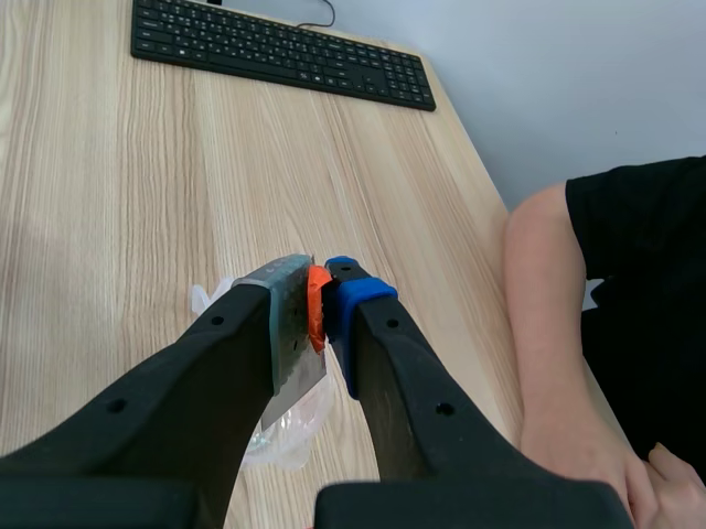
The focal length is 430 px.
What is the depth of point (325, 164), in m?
0.508
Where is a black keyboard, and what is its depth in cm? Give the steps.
Pixel: (275, 50)
Endpoints: (131, 24), (426, 77)
Size in pixels = sqrt((426 - 131)^2 + (77 - 24)^2) = 300 px
True size ≈ 40.7 cm
Distance from the camera = focal length * true size / size in pixels = 430 * 40.7 / 300 = 58.3 cm
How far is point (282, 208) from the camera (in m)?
0.450
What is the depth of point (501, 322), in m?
0.476
